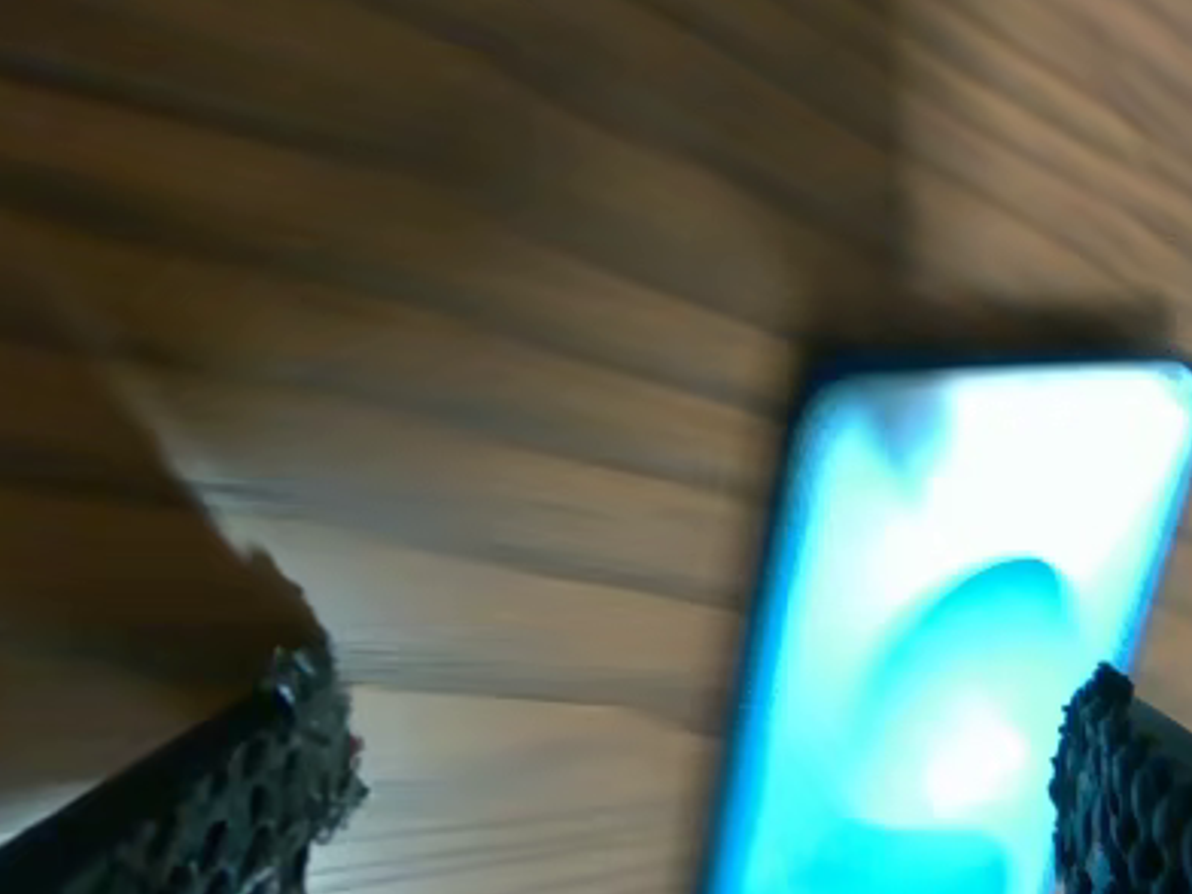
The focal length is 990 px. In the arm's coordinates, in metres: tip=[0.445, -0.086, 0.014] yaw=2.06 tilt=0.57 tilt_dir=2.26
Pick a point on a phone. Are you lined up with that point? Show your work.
Phone: pixel (983, 485)
Spot straight below the gripper: (591, 636)
Error right in the picture: about 0.052 m
Error up in the picture: about 0.010 m
Picture right, in the arm's axes = (cos(yaw), sin(yaw)) = (cos(2.06), sin(2.06)) = (-0.470, 0.883)
Picture up, in the arm's axes = (-sin(yaw), cos(yaw)) = (-0.883, -0.470)
Move = error right * picture right + error up * picture up = 0.052 * (-0.470, 0.883) + 0.010 * (-0.883, -0.470) = (-0.033, 0.041) m
New position = tip + move = (0.445, -0.086) + (-0.033, 0.041) = (0.412, -0.045) m
Length of the move = sqrt((-0.033)^2 + 0.041^2) = 0.053 m
Lined up (within 0.02 m)? 0.053 >= 0.02, so no
